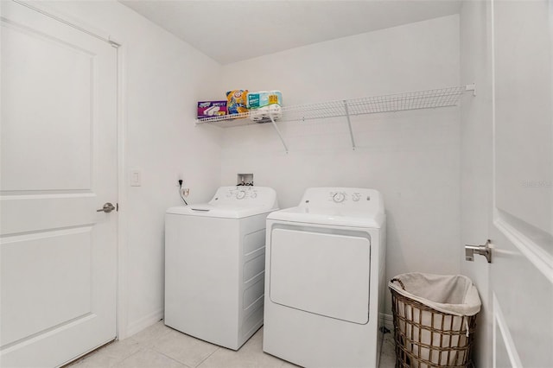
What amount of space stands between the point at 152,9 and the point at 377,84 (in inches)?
73.8

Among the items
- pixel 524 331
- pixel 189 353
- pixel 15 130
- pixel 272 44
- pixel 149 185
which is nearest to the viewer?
pixel 524 331

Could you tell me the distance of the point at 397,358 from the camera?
5.03ft

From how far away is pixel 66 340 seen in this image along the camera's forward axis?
1.55 meters

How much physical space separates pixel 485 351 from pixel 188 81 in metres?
2.84

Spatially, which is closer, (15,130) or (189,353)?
(15,130)

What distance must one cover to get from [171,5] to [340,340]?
2555mm

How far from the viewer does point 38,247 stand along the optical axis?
1.45 meters

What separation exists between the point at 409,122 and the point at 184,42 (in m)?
2.14

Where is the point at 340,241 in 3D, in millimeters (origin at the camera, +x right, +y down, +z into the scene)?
(370, 335, 1460)

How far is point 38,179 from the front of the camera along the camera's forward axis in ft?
4.75

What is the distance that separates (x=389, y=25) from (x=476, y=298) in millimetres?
2049

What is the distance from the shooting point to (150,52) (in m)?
2.05

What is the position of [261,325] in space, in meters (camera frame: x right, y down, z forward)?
(-0.12, 1.15, 2.04)

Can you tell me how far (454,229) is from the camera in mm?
1877

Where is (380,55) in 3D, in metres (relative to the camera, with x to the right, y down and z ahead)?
(0.88, -1.09, 2.13)

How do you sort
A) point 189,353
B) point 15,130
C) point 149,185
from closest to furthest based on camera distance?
1. point 15,130
2. point 189,353
3. point 149,185

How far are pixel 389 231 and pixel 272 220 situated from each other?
1.05 meters

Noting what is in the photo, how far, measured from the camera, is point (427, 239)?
1.95 m

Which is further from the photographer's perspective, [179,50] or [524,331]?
[179,50]

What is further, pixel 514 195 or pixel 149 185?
pixel 149 185

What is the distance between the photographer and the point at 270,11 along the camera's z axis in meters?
1.93

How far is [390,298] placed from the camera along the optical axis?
6.86 ft
